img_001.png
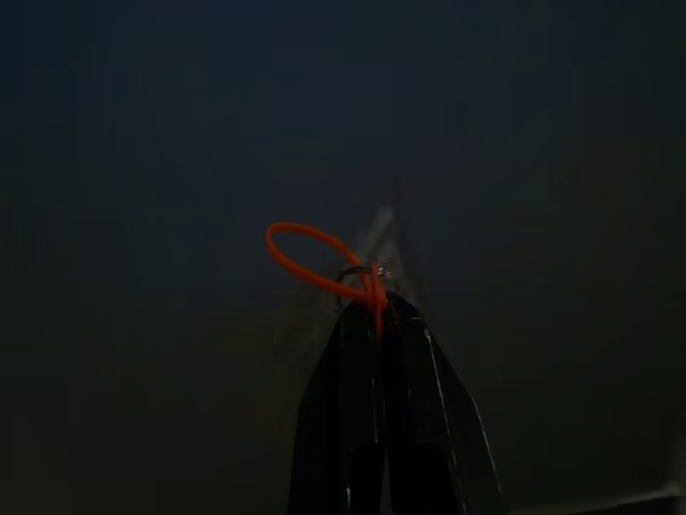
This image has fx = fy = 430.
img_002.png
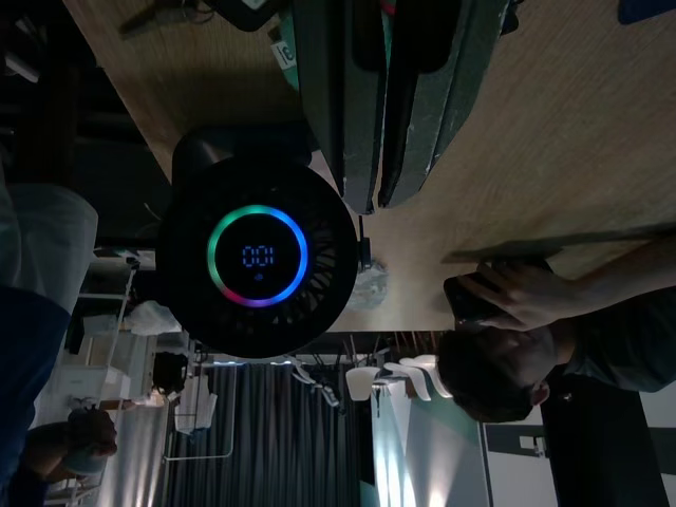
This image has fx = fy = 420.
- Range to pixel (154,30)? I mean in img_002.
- ~24.2 cm
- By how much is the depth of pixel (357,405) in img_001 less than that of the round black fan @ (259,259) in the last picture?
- 19.6 cm
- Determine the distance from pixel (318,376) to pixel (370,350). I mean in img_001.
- ~1.1 cm
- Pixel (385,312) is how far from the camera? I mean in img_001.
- ~9.4 cm
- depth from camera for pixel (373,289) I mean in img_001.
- ~10.0 cm
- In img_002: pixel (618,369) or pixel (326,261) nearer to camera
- pixel (326,261)
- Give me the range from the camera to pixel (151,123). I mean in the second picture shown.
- ~31.6 cm
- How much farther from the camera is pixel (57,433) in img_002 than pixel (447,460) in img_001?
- 84.1 cm
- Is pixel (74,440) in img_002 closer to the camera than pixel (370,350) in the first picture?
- no
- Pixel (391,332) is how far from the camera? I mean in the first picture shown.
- ~8.9 cm
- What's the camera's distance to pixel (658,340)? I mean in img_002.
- ~67.2 cm
